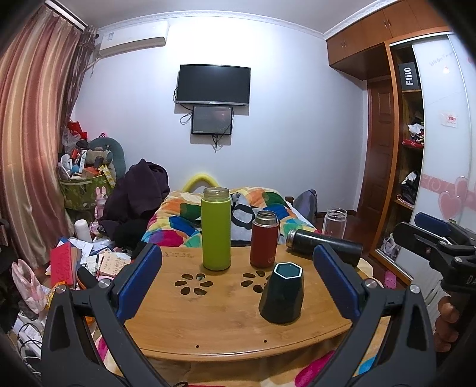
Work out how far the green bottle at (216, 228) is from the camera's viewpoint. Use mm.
Approximately 366 millimetres
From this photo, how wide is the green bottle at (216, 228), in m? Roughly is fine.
Approximately 0.06 metres
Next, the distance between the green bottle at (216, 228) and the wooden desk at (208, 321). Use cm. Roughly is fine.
Approximately 19 centimetres
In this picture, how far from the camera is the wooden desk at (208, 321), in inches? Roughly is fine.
Approximately 9 inches
